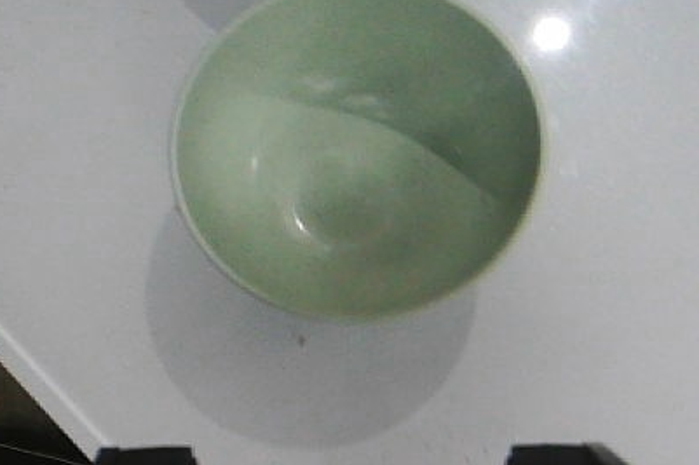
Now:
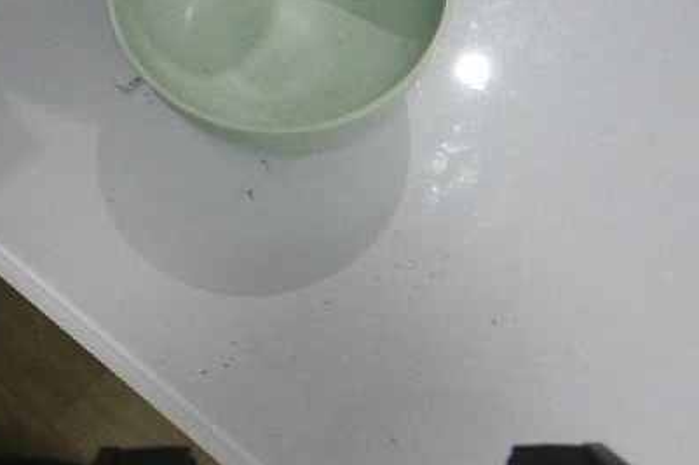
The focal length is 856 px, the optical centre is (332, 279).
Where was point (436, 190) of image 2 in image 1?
[499, 354]
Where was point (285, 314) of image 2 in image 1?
out of view
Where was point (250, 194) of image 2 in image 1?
[301, 338]
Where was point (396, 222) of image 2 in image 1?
[452, 386]
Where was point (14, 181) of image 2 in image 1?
[59, 300]
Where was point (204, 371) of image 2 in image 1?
out of view
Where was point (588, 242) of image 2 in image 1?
[657, 432]
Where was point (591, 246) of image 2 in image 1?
[660, 436]
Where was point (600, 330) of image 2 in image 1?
out of view
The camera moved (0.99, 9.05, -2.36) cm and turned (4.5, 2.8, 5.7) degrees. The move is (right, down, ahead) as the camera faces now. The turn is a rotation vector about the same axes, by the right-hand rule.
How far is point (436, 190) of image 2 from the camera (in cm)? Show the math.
In image 1: (499, 354)
Lens distortion: small
Corrected for the turn = (499, 354) rotated by (-4.5, -2.8, -5.7) degrees = (467, 406)
Parallax in y = 406 - 190 = 216 px
Pixels from centre = 406 - 279 = 127 px
Depth = (focal length * move down - pixels from centre * move ahead) / parallax = (856 * 9.05 - 127 * (-2.36)) / 216 = (7746.8 - (-299.72)) / 216 = 8046.52 / 216 = 37.3 cm
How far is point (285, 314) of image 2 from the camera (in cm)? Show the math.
In image 1: out of view, so can't triangulate
Depth ≈ 35.5 cm
